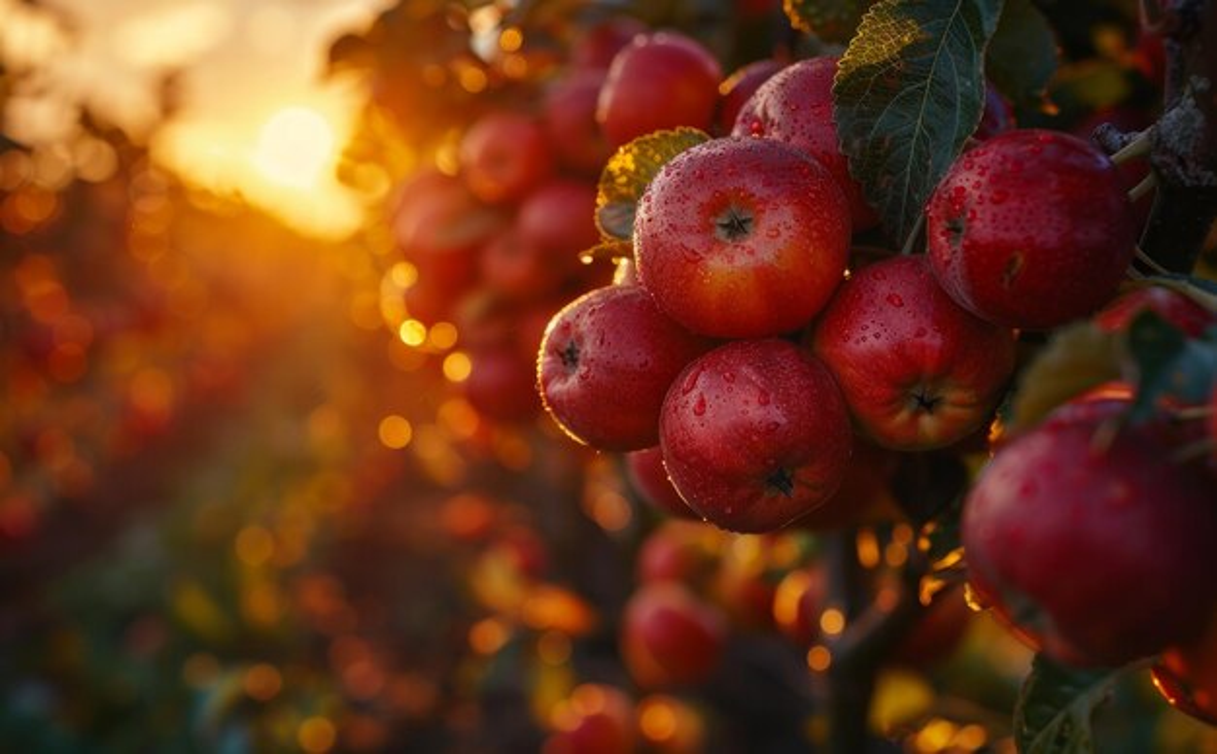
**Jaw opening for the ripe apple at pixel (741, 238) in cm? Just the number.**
6.7

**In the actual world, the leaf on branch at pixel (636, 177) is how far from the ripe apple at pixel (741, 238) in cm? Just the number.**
7.7

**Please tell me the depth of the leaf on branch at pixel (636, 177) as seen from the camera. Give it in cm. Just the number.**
53.6

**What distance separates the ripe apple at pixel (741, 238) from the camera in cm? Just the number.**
47.2

